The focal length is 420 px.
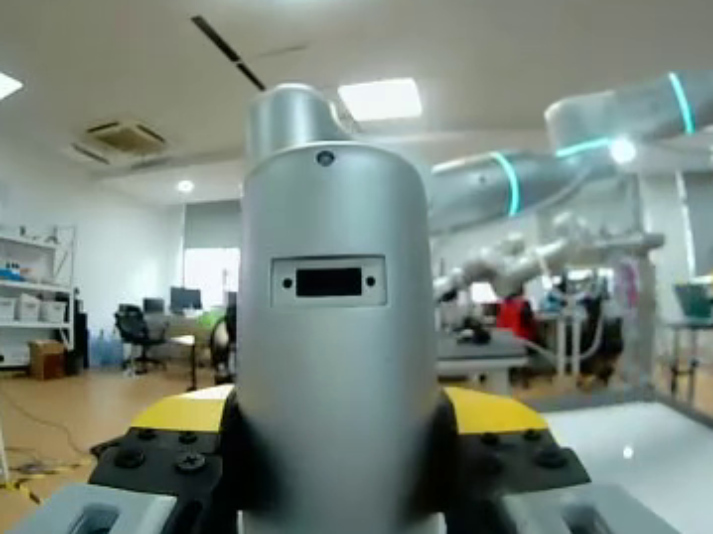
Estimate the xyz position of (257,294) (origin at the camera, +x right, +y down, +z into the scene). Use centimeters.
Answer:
(-2.2, 0.7, 9.3)

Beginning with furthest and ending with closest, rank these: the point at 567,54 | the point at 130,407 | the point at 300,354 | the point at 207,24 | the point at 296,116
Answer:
the point at 130,407 → the point at 567,54 → the point at 207,24 → the point at 296,116 → the point at 300,354

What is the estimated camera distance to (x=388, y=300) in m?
0.090

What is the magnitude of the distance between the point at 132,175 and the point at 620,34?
5295 millimetres

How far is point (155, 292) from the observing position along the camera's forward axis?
5.591m

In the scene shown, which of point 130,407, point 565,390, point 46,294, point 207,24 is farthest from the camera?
point 46,294

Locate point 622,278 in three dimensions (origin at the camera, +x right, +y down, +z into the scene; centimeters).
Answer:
(153.8, 11.6, 209.8)

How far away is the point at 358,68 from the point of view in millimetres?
2844

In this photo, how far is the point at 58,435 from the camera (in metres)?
2.064

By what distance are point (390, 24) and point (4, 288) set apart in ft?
14.626

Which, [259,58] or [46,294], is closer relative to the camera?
[259,58]

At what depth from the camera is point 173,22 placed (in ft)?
7.029

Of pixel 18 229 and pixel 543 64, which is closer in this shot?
pixel 543 64

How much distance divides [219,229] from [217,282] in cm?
76.6

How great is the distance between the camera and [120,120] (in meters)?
3.360

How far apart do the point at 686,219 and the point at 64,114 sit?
22.966 feet

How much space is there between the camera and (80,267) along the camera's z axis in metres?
4.417

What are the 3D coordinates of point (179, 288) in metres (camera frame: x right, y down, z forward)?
(-2.539, 0.367, 5.719)

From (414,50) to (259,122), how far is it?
2646mm

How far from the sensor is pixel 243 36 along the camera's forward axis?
7.810 feet

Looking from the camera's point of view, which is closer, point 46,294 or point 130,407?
point 130,407

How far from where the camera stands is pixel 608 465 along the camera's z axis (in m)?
0.375

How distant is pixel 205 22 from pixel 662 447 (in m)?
2.834
